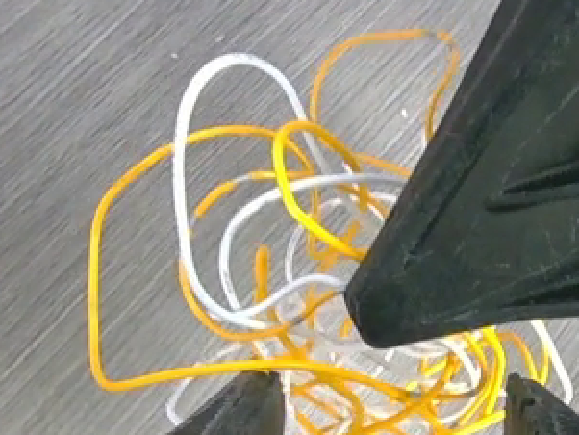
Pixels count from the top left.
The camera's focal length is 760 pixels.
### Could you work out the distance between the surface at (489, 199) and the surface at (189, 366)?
I'd say 23.5 cm.

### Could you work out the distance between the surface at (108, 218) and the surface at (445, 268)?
I'd say 22.9 cm.

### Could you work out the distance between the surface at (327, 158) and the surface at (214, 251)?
I'd say 6.8 cm.

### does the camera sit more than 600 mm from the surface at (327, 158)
No.

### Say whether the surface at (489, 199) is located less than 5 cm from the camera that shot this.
No.

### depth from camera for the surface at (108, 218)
33.2 cm or so.

